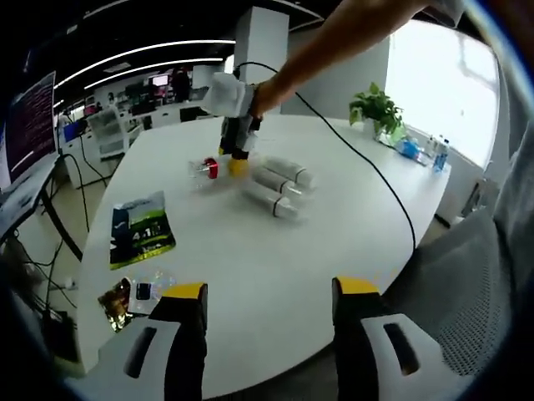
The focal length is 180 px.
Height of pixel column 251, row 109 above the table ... 150 millimetres
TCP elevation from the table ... 72 millimetres
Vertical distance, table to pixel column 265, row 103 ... 162 millimetres
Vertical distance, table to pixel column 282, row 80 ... 205 millimetres
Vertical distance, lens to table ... 186 millimetres
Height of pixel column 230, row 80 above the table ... 201 millimetres
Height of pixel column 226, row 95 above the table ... 177 millimetres
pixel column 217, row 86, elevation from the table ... 191 millimetres
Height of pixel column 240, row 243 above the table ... 0 millimetres
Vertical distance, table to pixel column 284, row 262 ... 0 millimetres
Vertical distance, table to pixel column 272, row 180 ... 25 millimetres
